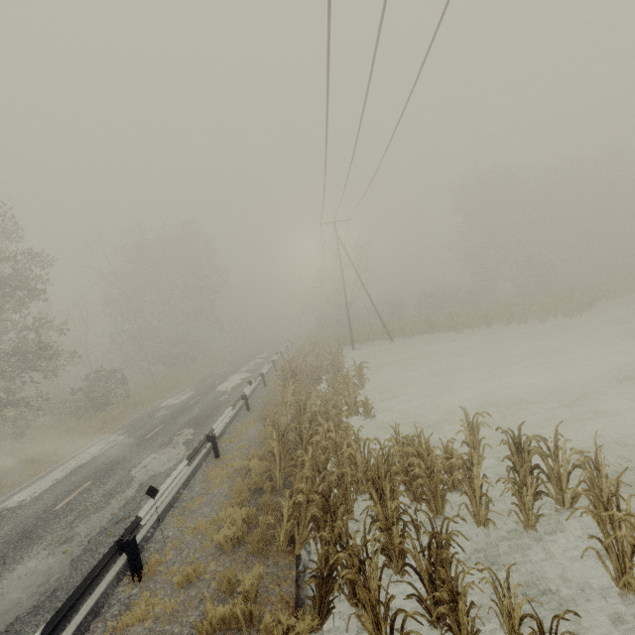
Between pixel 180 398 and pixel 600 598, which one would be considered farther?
pixel 180 398

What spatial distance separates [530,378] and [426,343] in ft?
39.7

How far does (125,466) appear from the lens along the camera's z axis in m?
11.6

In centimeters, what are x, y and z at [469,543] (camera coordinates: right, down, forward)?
(296, 438, 616)

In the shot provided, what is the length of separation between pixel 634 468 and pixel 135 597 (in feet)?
35.6

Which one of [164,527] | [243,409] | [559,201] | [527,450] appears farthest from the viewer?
[559,201]

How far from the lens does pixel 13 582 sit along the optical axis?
662 centimetres

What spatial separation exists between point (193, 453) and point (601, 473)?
10104mm

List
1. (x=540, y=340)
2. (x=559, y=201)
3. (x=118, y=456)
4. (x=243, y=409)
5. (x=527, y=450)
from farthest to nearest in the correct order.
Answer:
(x=559, y=201) > (x=540, y=340) > (x=243, y=409) > (x=118, y=456) > (x=527, y=450)

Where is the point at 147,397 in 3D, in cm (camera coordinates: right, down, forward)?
(-1316, 618, 2455)

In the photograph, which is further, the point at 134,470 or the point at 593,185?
the point at 593,185

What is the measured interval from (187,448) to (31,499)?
4.91 metres

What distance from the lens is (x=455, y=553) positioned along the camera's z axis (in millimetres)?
4984

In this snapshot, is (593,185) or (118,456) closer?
(118,456)

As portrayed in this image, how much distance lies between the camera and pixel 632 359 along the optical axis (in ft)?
45.0

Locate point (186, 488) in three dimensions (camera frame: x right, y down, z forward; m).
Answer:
(-3.95, 5.14, 9.54)

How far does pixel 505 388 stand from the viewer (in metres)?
13.8

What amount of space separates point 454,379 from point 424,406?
369 cm

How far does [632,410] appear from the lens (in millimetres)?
9750

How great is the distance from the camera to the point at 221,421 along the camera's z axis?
12945 mm
